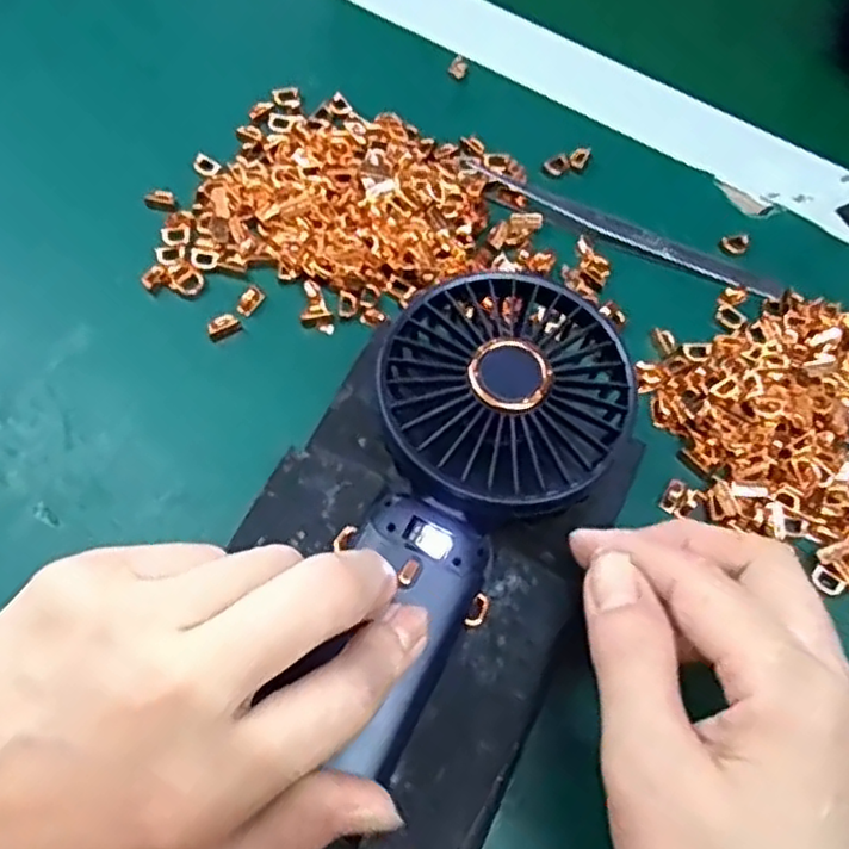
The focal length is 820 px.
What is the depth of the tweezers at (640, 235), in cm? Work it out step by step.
Edges: (471, 168), (782, 294)
Actual span across the view ≈ 15.0 cm
Span in the image = √((782 - 471)² + (294 - 168)²) = 336 px
Distance from the camera = focal length · actual span / span in the image = 820 · 15.0 / 336 = 36.6 cm
